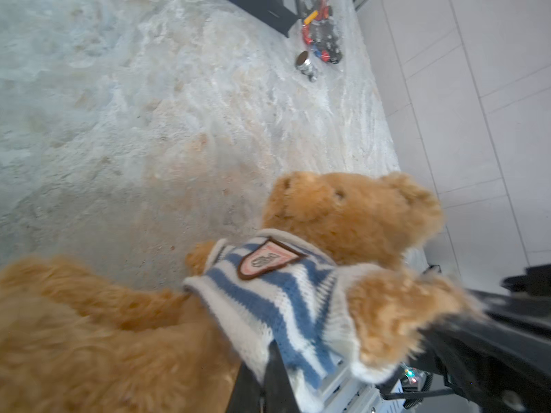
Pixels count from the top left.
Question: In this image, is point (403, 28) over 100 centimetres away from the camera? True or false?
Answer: False.

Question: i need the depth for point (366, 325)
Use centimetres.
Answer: Roughly 9.5 centimetres from the viewpoint.

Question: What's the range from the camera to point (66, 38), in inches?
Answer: It's roughly 8.0 inches from the lens.

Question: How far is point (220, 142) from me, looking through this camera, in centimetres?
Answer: Depth: 28.5 centimetres.

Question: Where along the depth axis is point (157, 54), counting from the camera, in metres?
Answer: 0.258 metres or so.

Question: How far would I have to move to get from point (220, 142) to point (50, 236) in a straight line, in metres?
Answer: Looks like 0.184 metres.

